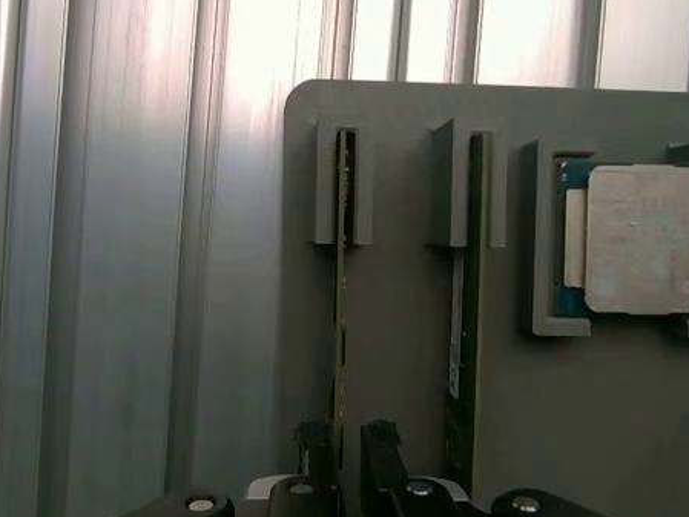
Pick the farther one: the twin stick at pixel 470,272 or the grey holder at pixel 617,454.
The grey holder.

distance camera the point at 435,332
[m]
0.187 meters.

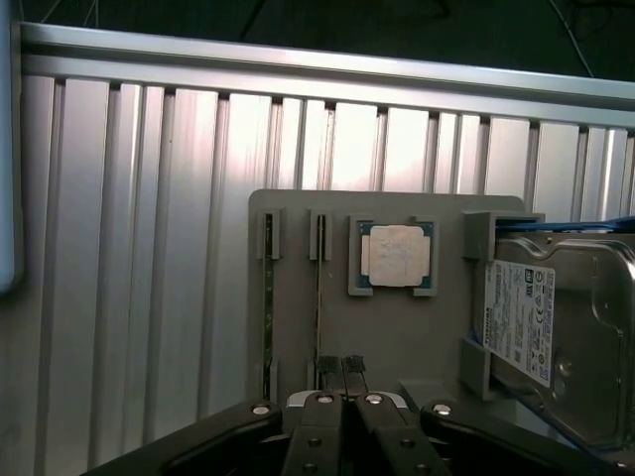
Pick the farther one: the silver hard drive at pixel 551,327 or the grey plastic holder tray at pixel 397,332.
The grey plastic holder tray.

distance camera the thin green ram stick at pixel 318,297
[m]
0.281 meters.

